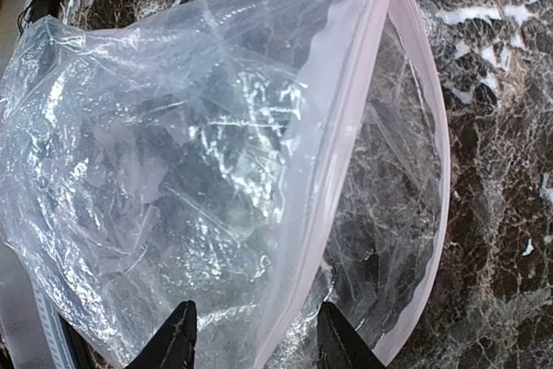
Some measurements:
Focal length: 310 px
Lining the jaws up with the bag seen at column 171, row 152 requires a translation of five centimetres left and two centimetres up.
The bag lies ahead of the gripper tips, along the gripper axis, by nine centimetres.
